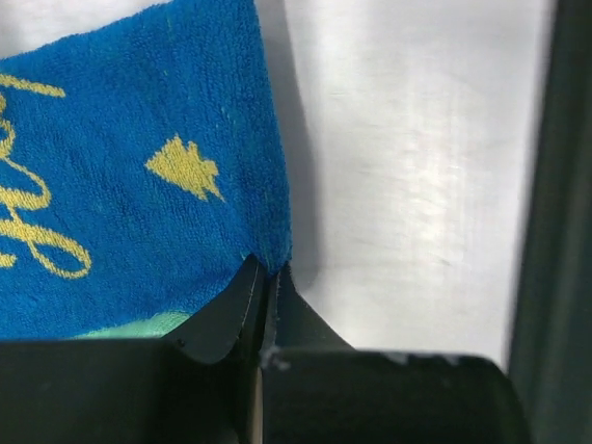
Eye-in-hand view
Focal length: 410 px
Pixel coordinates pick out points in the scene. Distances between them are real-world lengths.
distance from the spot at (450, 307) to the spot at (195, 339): 13.3 centimetres
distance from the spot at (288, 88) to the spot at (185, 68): 3.8 centimetres
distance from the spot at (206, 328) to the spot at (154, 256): 9.2 centimetres
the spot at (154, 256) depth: 16.6 centimetres
